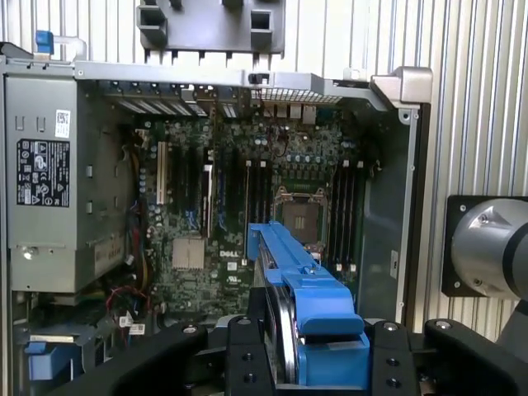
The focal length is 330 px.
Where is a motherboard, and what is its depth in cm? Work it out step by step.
Position in the image: (195, 214)
Edge pixels: (148, 217), (353, 205)
Span in pixels = √((353 − 148)² + (217 − 205)²) = 205 px
Physical span ≈ 29.9 cm
Distance from the camera = focal length × physical span / span in pixels = 330 × 29.9 / 205 = 48.1 cm
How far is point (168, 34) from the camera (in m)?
0.467
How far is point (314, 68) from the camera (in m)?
0.483
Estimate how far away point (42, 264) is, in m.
0.325
